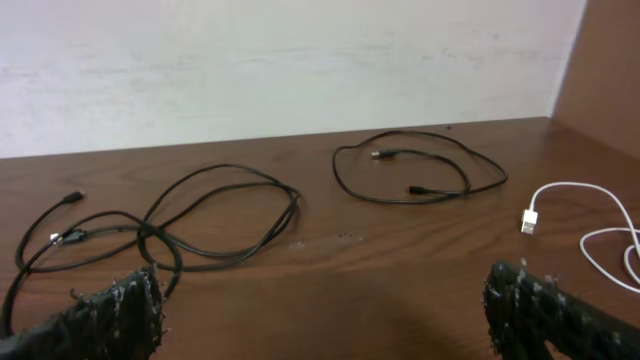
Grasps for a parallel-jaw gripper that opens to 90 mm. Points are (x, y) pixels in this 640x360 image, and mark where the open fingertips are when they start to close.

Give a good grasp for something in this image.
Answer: [[510, 220], [544, 230]]

